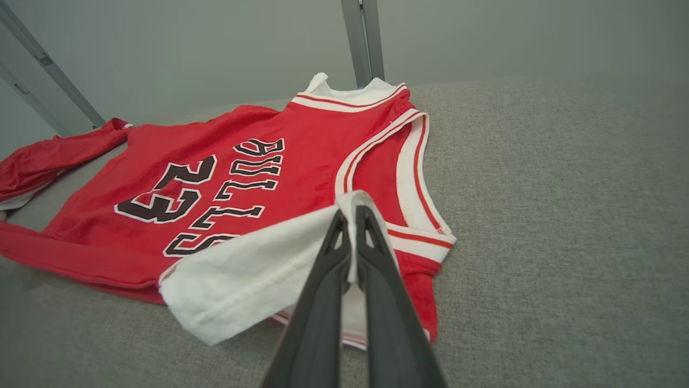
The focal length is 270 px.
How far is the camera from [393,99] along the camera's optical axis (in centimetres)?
28.2

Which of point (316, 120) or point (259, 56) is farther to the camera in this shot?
point (259, 56)

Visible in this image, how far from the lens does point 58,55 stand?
704 mm

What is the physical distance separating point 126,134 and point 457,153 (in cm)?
46.5

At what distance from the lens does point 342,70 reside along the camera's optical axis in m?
0.61

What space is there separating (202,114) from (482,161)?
0.40 m

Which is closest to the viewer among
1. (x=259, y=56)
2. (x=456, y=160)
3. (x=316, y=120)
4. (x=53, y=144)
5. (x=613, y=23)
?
(x=456, y=160)

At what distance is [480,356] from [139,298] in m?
0.23

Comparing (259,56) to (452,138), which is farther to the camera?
(259,56)

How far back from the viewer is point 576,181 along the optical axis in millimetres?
187

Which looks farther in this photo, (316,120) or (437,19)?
(437,19)

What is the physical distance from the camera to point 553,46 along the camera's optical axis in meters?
0.49

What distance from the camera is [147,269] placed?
19.6 centimetres

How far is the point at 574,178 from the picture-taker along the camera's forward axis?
0.19m

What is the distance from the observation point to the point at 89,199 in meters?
0.26

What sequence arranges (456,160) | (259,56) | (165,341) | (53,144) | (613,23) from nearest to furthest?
(165,341) < (456,160) < (53,144) < (613,23) < (259,56)

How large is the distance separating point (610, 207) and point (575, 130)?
3.41 inches

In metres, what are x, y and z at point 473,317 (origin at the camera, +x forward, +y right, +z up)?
(0.142, 0.069, -0.067)

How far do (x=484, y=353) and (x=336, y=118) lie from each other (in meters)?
0.24

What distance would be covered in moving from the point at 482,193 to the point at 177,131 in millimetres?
370

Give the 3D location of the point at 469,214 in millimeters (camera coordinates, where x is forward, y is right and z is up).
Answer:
(182, 86, -15)

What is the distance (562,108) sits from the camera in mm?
248

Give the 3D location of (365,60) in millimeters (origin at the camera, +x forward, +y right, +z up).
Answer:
(585, 48, 293)
